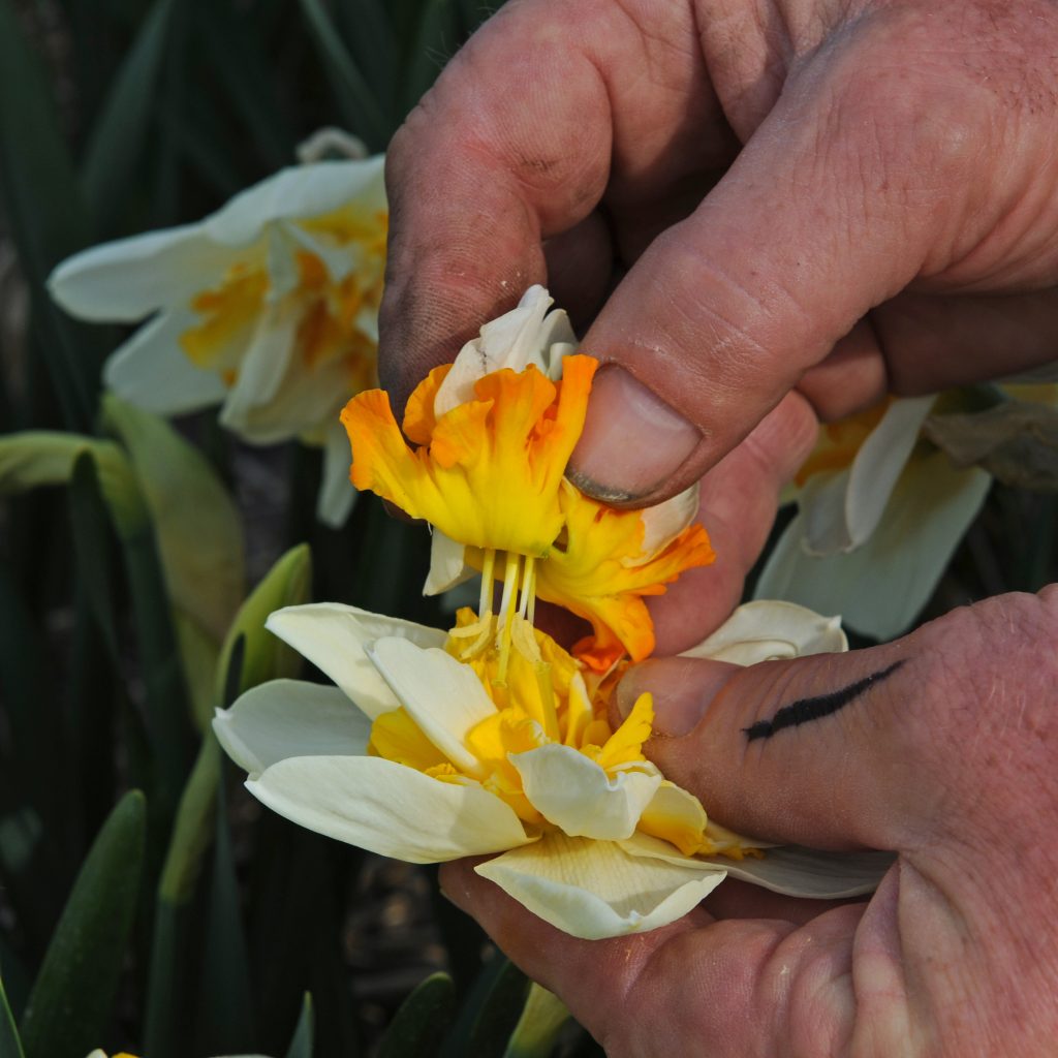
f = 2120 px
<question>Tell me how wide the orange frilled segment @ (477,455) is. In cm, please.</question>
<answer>2.6 centimetres</answer>
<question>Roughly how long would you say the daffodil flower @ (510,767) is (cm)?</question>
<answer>7.9 centimetres</answer>
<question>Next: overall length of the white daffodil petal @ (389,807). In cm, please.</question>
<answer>3.3 centimetres</answer>
